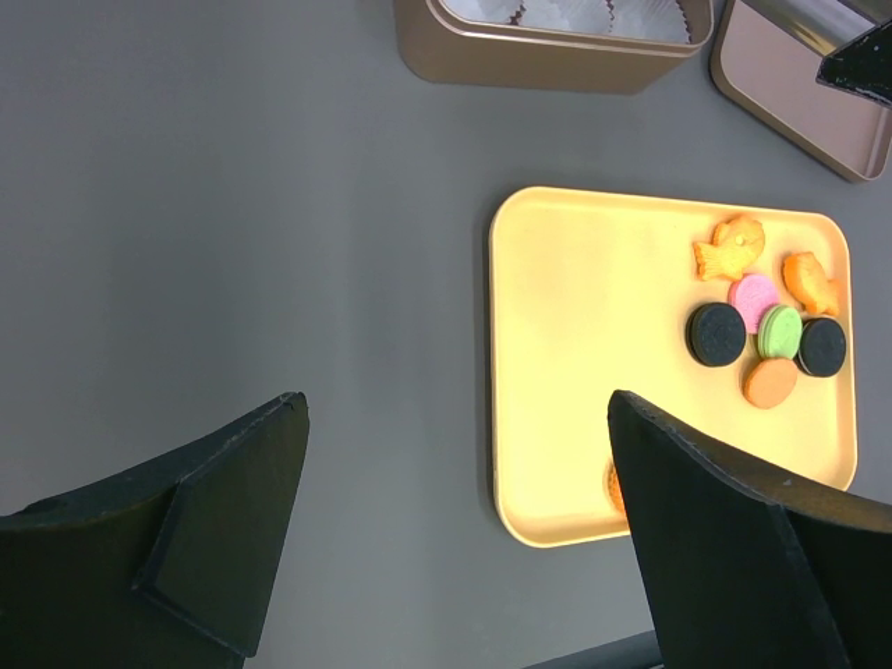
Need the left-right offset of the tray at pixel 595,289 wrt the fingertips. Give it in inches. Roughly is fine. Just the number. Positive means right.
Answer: 4
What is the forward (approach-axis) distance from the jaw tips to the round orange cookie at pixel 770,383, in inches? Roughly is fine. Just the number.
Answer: 6
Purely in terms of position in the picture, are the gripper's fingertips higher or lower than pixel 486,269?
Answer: lower
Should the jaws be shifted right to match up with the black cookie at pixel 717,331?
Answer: yes
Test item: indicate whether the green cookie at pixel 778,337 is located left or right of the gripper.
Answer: right
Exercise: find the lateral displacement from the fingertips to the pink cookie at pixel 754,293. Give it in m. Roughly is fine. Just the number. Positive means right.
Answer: 0.22
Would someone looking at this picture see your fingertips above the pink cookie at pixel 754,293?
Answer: no
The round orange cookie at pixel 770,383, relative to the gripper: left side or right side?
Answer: right
